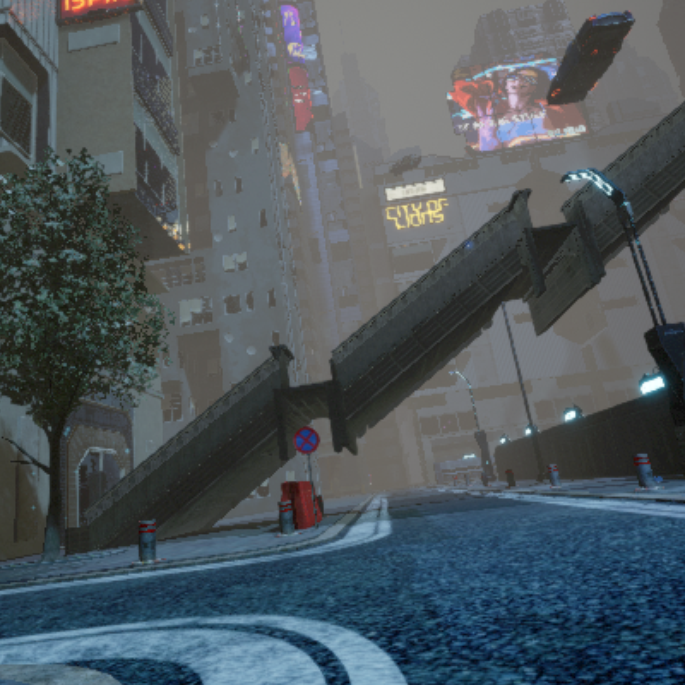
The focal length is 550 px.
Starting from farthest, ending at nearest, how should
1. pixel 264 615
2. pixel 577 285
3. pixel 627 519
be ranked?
pixel 577 285
pixel 627 519
pixel 264 615

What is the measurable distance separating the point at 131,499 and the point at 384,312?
25.6ft

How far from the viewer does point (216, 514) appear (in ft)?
56.0

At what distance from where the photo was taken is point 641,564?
3470 millimetres

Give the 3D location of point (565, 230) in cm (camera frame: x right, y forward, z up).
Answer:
(543, 1355, 277)

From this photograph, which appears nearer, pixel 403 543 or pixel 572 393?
pixel 403 543

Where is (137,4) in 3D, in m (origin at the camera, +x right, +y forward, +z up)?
(-8.28, 21.38, 13.66)

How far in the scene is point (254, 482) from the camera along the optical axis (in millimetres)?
17133

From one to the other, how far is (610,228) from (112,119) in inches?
698

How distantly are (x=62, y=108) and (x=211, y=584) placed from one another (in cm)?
2164

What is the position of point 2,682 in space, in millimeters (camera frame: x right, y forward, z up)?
(-1494, 2388, -1485)

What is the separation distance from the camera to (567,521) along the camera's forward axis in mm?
6403

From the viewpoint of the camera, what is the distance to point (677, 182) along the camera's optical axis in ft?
47.0

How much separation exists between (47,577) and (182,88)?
41844mm

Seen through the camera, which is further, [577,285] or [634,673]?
[577,285]

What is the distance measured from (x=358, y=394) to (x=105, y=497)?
6.68m

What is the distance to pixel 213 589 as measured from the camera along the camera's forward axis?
4.65 meters

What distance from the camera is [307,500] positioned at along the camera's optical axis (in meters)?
11.5

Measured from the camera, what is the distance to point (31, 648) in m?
3.26

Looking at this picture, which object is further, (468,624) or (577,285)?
(577,285)

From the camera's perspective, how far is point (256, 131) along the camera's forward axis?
40.0 meters

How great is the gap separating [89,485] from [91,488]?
5.6 inches

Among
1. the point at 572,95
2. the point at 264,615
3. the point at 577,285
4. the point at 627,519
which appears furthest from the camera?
the point at 572,95
